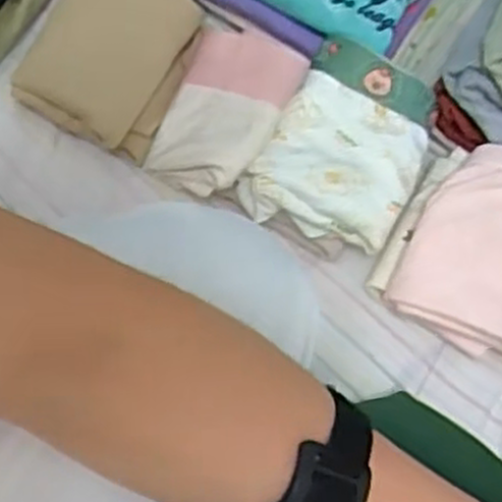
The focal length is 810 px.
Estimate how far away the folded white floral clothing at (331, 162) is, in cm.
47.7
